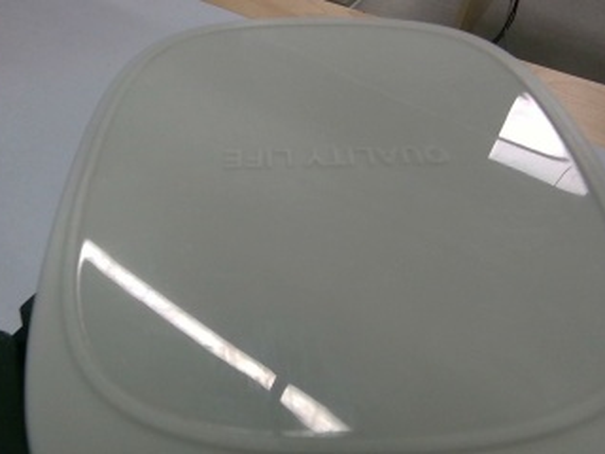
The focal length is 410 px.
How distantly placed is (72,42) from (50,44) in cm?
1.5

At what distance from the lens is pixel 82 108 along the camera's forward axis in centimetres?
23.3

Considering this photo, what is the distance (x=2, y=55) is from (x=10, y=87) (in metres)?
0.04

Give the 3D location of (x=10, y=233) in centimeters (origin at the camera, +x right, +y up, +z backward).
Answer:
(-13.5, -0.3, -18.2)

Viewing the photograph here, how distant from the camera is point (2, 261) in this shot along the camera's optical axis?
17.4cm

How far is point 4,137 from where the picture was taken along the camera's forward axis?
21.7 centimetres

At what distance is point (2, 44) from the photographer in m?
0.27

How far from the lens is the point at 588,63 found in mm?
1371

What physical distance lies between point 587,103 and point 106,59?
316mm

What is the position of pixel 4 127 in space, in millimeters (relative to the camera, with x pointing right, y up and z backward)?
(-168, 56, -222)

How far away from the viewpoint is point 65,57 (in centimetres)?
26.1

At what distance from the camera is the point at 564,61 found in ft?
4.50

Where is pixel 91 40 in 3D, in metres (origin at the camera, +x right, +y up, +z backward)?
(-0.145, 0.128, -0.273)

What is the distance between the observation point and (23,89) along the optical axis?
0.24 m

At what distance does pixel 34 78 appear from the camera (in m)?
0.25
